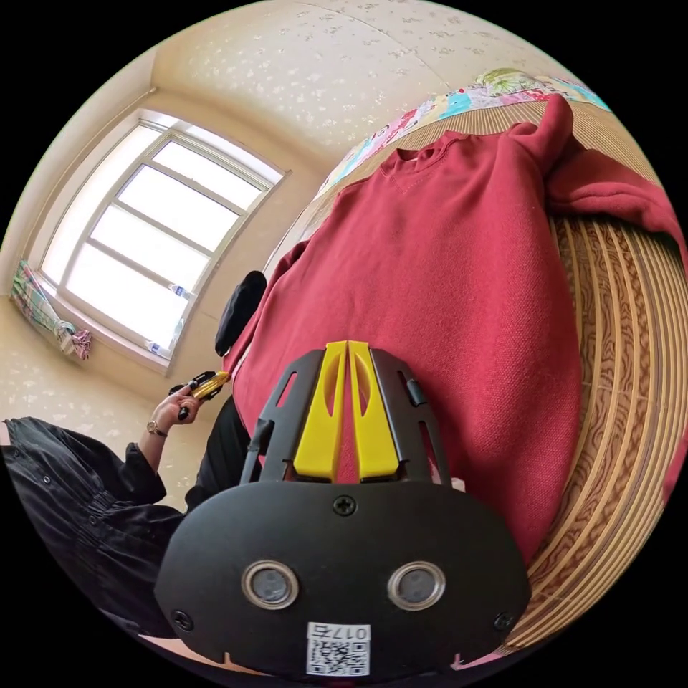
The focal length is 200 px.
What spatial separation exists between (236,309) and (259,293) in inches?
4.19

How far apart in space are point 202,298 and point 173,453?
1134 millimetres

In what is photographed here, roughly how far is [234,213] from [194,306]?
94.5cm

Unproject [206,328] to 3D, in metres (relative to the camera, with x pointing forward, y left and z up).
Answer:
(1.359, 1.062, 0.177)

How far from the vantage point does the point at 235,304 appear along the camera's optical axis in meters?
0.624

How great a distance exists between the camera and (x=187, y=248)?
1.283 m

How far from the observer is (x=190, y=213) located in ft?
4.038

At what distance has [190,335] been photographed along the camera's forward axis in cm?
130.2

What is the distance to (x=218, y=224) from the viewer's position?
1399 mm

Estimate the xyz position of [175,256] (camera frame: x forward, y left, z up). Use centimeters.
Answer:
(124.2, 142.3, 79.8)

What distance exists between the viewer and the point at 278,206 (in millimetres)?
1427

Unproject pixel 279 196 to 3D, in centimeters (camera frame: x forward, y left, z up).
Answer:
(141.1, 55.2, 134.8)

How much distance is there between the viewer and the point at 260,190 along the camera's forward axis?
5.008 feet

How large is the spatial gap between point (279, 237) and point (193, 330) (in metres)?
1.027

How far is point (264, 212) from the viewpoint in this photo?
1386 millimetres

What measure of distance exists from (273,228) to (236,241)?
329 millimetres

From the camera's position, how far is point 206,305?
1.327 metres
